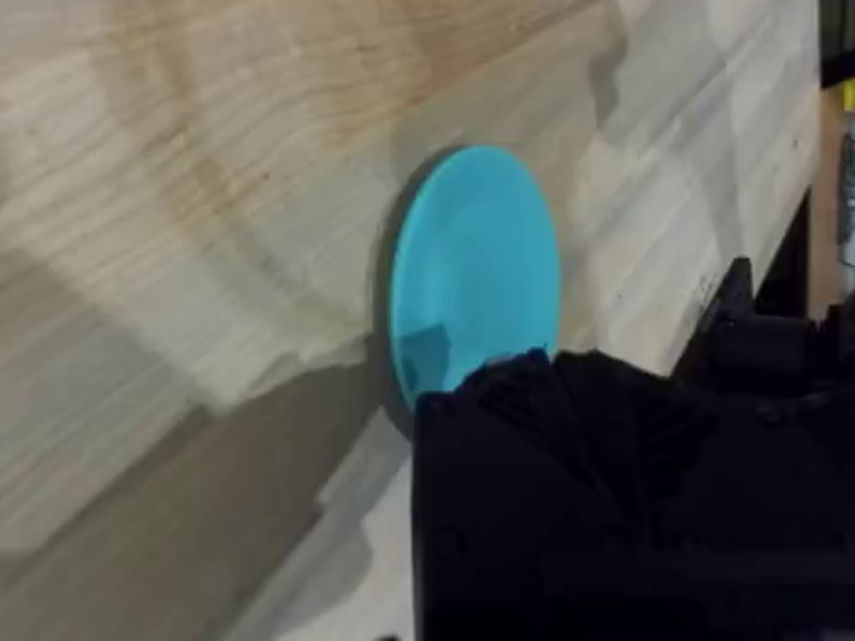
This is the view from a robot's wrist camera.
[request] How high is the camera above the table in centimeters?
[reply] It's 14.4 cm up.
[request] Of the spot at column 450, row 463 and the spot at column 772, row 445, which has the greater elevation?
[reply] The spot at column 772, row 445 is higher.
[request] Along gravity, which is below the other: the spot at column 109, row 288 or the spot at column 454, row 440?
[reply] It's the spot at column 109, row 288.
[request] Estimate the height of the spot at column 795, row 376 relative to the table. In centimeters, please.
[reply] Its height is 6.5 cm.
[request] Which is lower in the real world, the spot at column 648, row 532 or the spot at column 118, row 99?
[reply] It's the spot at column 118, row 99.
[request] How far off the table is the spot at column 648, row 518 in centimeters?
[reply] It's 10.8 cm up.
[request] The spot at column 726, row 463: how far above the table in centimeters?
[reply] It's 11.5 cm up.
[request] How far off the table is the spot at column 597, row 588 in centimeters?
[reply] It's 11.1 cm up.
